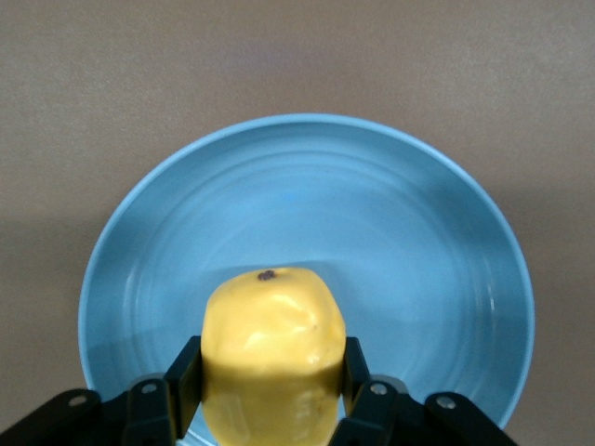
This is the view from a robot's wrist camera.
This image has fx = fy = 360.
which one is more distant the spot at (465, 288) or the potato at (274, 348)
spot at (465, 288)
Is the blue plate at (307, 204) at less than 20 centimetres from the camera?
yes
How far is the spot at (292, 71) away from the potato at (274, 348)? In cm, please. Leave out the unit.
11.6
